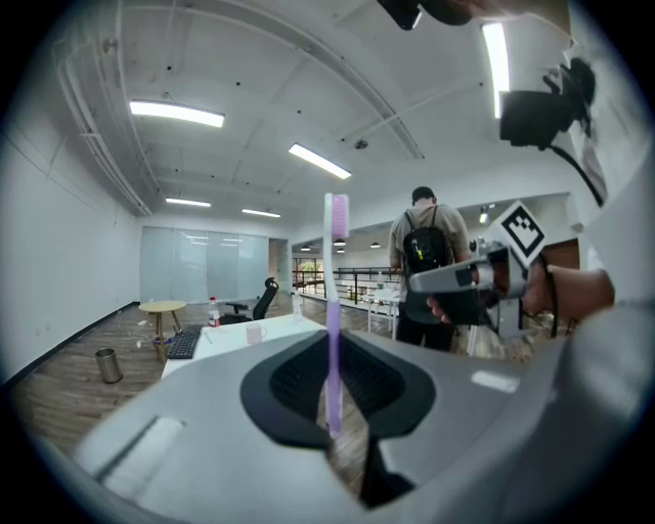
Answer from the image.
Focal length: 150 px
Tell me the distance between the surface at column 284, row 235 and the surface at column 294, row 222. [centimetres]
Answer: The distance is about 70.1 cm.
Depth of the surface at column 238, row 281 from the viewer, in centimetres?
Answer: I'd say 477.4 cm.
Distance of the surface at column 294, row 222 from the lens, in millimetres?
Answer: 6147 mm, roughly.
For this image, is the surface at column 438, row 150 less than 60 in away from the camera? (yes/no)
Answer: no
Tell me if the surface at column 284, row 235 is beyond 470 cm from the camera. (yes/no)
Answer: yes
